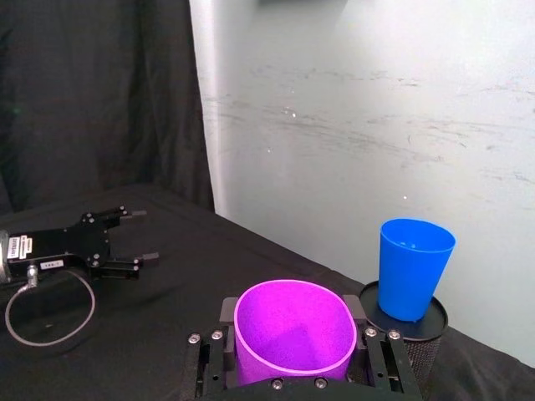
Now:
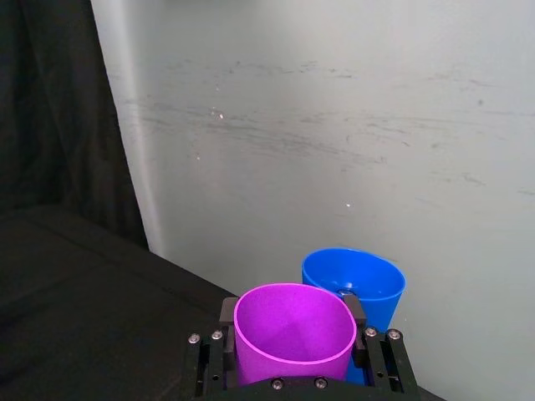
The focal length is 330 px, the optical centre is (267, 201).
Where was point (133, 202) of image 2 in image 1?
[208, 186]
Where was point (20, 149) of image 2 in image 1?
[128, 137]
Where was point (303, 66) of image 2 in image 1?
[373, 74]
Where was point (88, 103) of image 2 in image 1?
[180, 100]
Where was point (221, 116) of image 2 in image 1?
[293, 115]
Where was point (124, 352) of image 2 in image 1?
[234, 289]
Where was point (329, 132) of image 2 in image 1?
[393, 132]
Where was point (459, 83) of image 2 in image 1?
[516, 94]
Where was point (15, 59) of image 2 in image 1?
[132, 64]
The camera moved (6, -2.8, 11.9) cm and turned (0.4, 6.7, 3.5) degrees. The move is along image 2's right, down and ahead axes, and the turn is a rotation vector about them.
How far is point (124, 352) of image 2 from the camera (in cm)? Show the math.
In image 1: (234, 289)
Lens distortion: small
With the camera's turn undone = (234, 289) rotated by (-0.4, -6.7, -3.5) degrees = (200, 296)
Shift in x = 200 − 124 = 76 px
Pixels from centre = 200 − 267 = -67 px
Depth = (focal length × move right − pixels from centre × move ahead) / shift = (330 × 6 − (-67) × 11.9) / 76 = (1980 − (-797.3)) / 76 = 2777.3 / 76 = 36.5 cm
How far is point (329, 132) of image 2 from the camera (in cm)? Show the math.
In image 1: (393, 132)
Lens distortion: small
With the camera's turn undone = (393, 132) rotated by (-0.4, -6.7, -3.5) degrees = (346, 131)
Shift in x = 346 − 329 = 17 px
Pixels from centre = 346 − 267 = 79 px
Depth = (focal length × move right − pixels from centre × move ahead) / shift = (330 × 6 − 79 × 11.9) / 17 = (1980 − 940.1) / 17 = 1039.9 / 17 = 61.2 cm
